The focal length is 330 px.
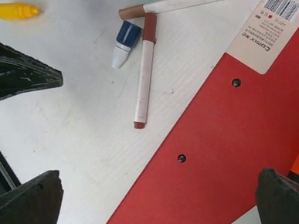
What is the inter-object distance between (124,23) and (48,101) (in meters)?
0.14

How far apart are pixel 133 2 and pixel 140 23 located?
0.092 ft

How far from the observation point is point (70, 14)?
0.41m

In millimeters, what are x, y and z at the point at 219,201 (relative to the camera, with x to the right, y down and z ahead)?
(64, 81, 296)

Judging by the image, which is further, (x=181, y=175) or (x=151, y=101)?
(x=151, y=101)

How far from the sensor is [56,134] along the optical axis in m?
0.40

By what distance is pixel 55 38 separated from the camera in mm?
418

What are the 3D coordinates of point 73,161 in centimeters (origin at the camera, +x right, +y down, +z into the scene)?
(-8.8, 5.8, 38.4)

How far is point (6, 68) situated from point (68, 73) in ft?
0.62

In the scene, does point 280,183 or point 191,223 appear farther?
point 191,223

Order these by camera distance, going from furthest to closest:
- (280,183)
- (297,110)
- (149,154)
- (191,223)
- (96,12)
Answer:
(96,12) → (149,154) → (191,223) → (297,110) → (280,183)

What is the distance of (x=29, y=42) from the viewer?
0.43 meters

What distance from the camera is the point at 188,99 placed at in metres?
0.34

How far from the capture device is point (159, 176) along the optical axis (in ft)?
1.05

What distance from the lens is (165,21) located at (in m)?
0.36

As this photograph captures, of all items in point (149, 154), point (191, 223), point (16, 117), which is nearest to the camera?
point (191, 223)

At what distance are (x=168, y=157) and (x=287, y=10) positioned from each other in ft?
0.55

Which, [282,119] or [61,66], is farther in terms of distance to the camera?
[61,66]

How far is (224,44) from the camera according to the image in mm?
330

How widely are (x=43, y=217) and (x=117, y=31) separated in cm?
28.8

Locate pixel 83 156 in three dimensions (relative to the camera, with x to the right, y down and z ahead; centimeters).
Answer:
(-7.4, 5.1, 37.9)

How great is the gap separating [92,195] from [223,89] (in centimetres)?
18.4

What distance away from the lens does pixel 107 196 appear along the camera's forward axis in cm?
36.0
